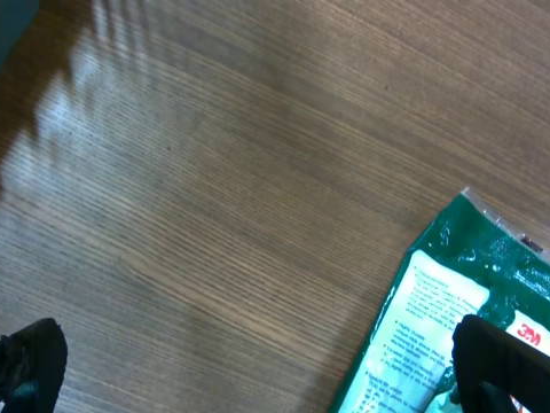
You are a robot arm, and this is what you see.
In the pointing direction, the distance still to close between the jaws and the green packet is twelve centimetres.
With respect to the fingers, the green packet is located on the right.
